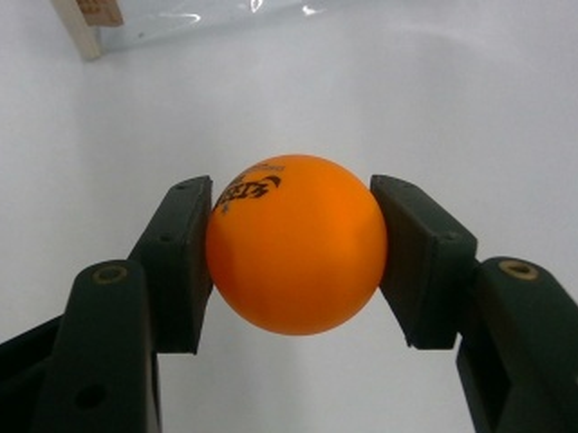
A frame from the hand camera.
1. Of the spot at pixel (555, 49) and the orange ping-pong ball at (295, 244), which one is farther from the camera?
spot at pixel (555, 49)
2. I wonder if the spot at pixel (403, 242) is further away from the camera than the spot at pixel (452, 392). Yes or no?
No
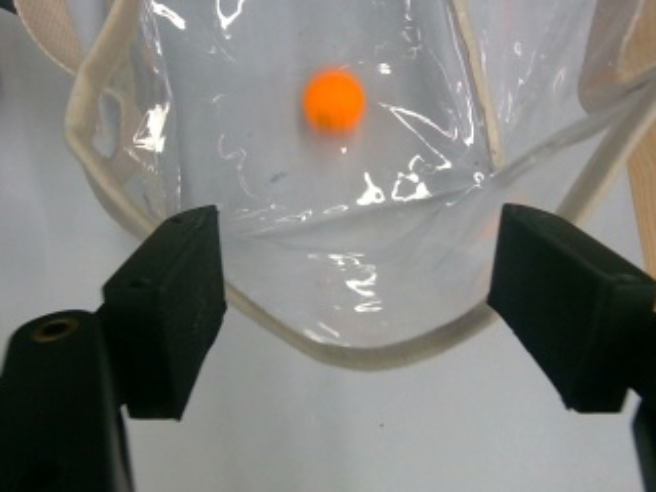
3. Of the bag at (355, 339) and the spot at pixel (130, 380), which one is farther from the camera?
bag at (355, 339)
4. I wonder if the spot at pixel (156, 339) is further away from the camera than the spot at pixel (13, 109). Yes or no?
No
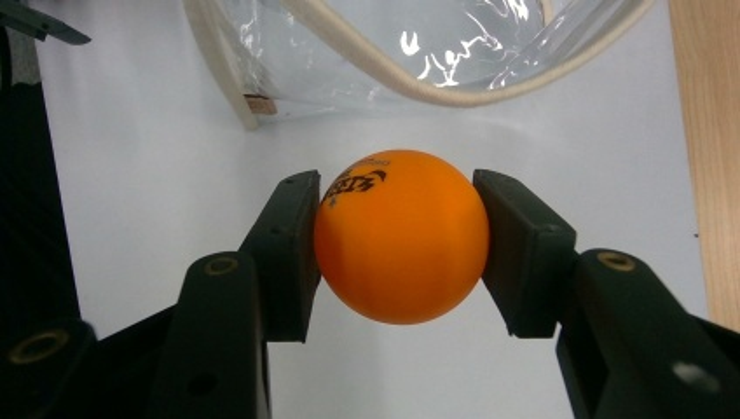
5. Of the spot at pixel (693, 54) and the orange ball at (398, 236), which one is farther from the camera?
spot at pixel (693, 54)
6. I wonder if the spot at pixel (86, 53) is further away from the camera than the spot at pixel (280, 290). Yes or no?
Yes
